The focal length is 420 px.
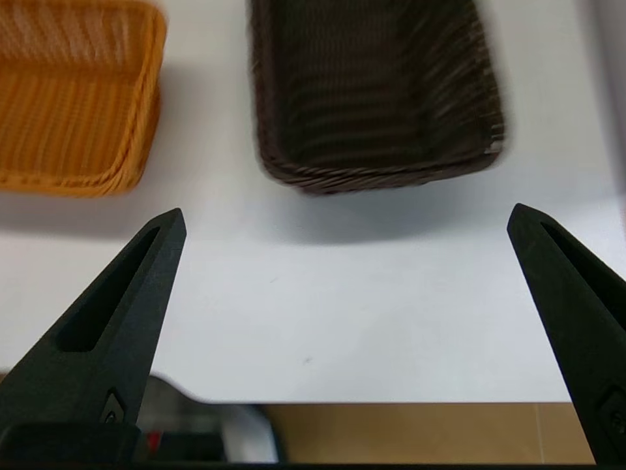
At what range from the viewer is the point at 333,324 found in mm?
393

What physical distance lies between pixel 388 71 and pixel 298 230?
209 millimetres

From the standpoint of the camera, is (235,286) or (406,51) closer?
(235,286)

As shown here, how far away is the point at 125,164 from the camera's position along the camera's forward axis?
14.35 inches

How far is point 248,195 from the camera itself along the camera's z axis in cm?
43.1

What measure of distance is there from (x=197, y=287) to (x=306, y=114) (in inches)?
8.45

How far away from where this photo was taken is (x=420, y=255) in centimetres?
41.1

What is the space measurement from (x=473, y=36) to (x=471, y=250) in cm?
19.6

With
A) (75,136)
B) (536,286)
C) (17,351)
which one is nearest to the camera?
(536,286)

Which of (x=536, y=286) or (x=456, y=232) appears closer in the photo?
(x=536, y=286)

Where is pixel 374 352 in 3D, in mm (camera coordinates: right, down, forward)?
(56, 107, 386)

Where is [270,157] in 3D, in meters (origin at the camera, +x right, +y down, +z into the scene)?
(-0.034, -0.061, 0.333)

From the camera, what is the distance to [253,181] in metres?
0.435

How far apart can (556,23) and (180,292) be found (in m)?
0.516

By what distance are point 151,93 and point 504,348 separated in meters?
0.402

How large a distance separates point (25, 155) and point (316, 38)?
0.344 meters

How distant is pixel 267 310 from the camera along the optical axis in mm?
398

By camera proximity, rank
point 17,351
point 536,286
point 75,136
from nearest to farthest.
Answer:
point 536,286 → point 17,351 → point 75,136

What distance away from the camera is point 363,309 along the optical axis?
1.302ft

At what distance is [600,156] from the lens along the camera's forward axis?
0.442 metres

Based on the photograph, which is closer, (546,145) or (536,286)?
(536,286)

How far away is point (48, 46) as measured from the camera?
0.447m

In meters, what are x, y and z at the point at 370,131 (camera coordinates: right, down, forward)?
(0.060, -0.110, 0.449)
